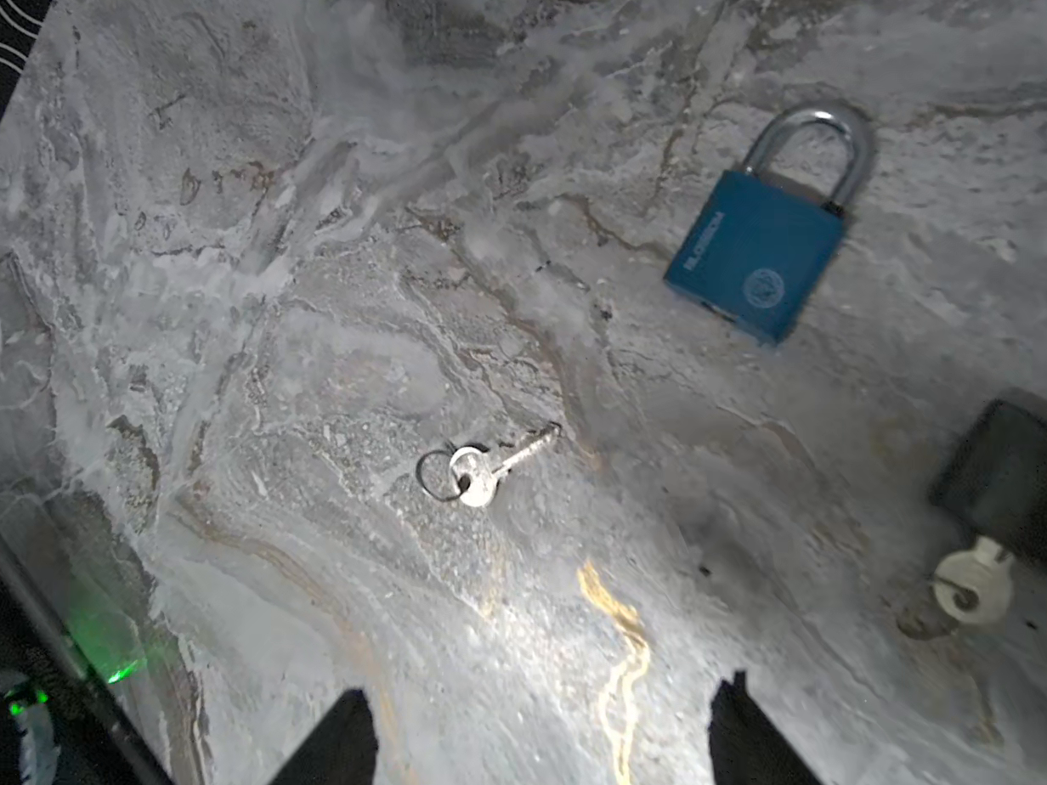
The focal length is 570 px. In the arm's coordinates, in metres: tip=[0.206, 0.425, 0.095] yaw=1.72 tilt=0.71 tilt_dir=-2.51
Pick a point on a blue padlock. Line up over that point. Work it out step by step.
Blue padlock: pixel (754, 256)
Going straight down, the gripper lands at: (642, 616)
Error right in the image ≈ 0.037 m
Error up in the image ≈ 0.094 m
Image right, in the arm's axes = (cos(yaw), sin(yaw)) = (cos(1.72), sin(1.72)) = (-0.149, 0.989)
Image up, in the arm's axes = (-sin(yaw), cos(yaw)) = (-0.989, -0.149)
Move = error right × image right + error up × image up = 0.037 × (-0.149, 0.989) + 0.094 × (-0.989, -0.149) = (-0.098, 0.023) m
New position = tip + move = (0.206, 0.425) + (-0.098, 0.023) = (0.108, 0.448) m
Length of the move = √((-0.098)² + 0.023²) = 0.101 m
Already lined up (within 0.02 m)? 0.101 ≥ 0.02, so no
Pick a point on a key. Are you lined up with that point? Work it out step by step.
Key: pixel (975, 574)
Going straight down, the gripper lands at: (642, 616)
Error right in the image ≈ 0.084 m
Error up in the image ≈ 0.015 m
Image right, in the arm's axes = (cos(yaw), sin(yaw)) = (cos(1.72), sin(1.72)) = (-0.149, 0.989)
Image up, in the arm's axes = (-sin(yaw), cos(yaw)) = (-0.989, -0.149)
Move = error right × image right + error up × image up = 0.084 × (-0.149, 0.989) + 0.015 × (-0.989, -0.149) = (-0.027, 0.081) m
New position = tip + move = (0.206, 0.425) + (-0.027, 0.081) = (0.179, 0.506) m
Length of the move = √((-0.027)² + 0.081²) = 0.085 m
Lined up (within 0.02 m)? 0.085 ≥ 0.02, so no
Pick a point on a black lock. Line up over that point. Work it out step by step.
Black lock: pixel (1043, 493)
Going straight down, the gripper lands at: (642, 616)
Error right in the image ≈ 0.096 m
Error up in the image ≈ 0.034 m
Image right, in the arm's axes = (cos(yaw), sin(yaw)) = (cos(1.72), sin(1.72)) = (-0.149, 0.989)
Image up, in the arm's axes = (-sin(yaw), cos(yaw)) = (-0.989, -0.149)
Move = error right × image right + error up × image up = 0.096 × (-0.149, 0.989) + 0.034 × (-0.989, -0.149) = (-0.048, 0.090) m
New position = tip + move = (0.206, 0.425) + (-0.048, 0.090) = (0.158, 0.515) m
Length of the move = √((-0.048)² + 0.090²) = 0.102 m
Already lined up (within 0.02 m)? 0.102 ≥ 0.02, so no
